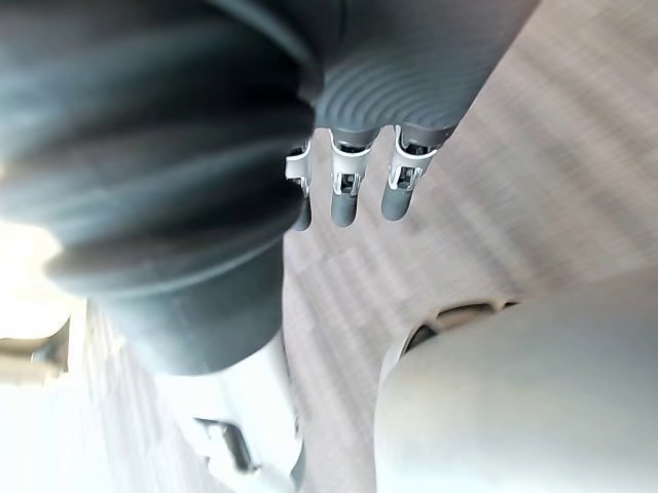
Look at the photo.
| distance from camera to the spot at pixel (535, 329) | 6 inches. |
| depth excess of the spot at pixel (290, 345) over the spot at pixel (161, 342) | 25 inches. |
| front-most of the spot at pixel (380, 118), the spot at pixel (263, 366) | The spot at pixel (263, 366). |
| the spot at pixel (522, 106) depth | 20 inches. |
| real distance the spot at pixel (161, 342) to the spot at pixel (535, 329) | 6 inches. |
